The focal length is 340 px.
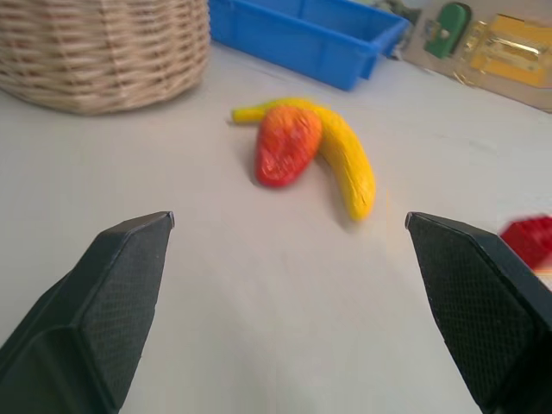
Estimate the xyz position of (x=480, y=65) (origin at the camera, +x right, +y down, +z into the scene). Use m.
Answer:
(0.345, -0.231, 0.558)

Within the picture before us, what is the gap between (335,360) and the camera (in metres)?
0.156

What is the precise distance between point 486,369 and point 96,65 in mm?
280

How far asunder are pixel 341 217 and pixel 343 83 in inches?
9.27

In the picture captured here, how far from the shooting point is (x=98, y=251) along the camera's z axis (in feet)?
0.222

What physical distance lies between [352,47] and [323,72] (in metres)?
0.050

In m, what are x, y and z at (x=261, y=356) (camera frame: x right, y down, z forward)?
(-0.004, 0.068, 0.153)

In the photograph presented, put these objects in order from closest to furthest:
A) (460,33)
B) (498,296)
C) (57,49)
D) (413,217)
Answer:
(498,296) < (413,217) < (57,49) < (460,33)

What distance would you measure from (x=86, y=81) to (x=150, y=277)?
8.92 inches

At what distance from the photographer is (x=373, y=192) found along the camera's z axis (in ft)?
0.783

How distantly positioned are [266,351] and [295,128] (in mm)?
152

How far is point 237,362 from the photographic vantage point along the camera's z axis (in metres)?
0.150

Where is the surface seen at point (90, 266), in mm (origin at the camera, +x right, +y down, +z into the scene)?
(-34, 12, 64)

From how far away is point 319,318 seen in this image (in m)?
0.173

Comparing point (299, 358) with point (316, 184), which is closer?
point (299, 358)

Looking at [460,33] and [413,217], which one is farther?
[460,33]

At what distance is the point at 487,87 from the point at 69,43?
607mm

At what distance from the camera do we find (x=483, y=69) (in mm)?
558

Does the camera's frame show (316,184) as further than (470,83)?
No

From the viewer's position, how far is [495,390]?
0.209ft

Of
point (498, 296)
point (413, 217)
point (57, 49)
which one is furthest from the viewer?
point (57, 49)

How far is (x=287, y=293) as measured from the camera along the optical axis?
7.19 inches

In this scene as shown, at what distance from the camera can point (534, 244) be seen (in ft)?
0.710
